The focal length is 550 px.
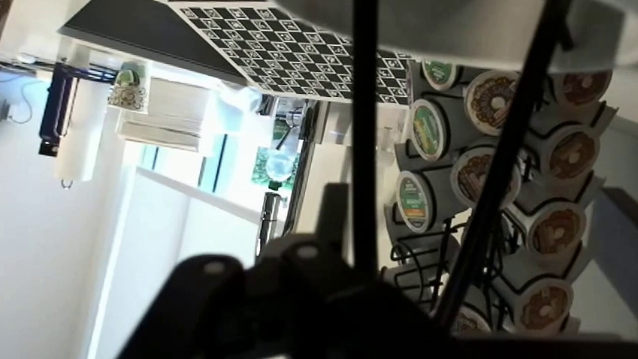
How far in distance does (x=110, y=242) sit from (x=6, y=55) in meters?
1.476

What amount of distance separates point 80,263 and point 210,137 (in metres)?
1.868

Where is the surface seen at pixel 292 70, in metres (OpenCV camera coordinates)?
(-0.032, -0.135, 0.682)

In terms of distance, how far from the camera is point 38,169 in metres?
2.968

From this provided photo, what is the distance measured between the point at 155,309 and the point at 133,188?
2.965 m

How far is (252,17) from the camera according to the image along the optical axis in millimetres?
594

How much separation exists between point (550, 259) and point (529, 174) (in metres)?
0.064

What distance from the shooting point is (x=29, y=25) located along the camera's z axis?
1.108 m

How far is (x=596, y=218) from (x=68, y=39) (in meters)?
1.236

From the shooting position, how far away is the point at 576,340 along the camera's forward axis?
94 mm

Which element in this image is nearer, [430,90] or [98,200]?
[430,90]

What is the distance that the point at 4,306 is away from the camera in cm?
301.7

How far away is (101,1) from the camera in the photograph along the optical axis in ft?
2.508

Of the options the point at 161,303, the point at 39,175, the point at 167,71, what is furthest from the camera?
the point at 39,175

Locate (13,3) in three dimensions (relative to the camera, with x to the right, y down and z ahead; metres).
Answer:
(-0.479, -0.279, 0.903)

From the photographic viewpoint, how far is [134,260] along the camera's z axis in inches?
109.52

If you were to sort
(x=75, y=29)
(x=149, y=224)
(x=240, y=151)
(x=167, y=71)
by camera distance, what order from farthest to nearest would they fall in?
(x=149, y=224) → (x=240, y=151) → (x=167, y=71) → (x=75, y=29)

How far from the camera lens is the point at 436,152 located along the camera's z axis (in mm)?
419

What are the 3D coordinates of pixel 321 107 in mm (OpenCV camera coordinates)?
(6, -155, 1173)

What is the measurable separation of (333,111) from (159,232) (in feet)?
5.184

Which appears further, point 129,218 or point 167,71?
point 129,218

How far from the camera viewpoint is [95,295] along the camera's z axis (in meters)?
3.155

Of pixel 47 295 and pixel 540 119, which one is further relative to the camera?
pixel 47 295
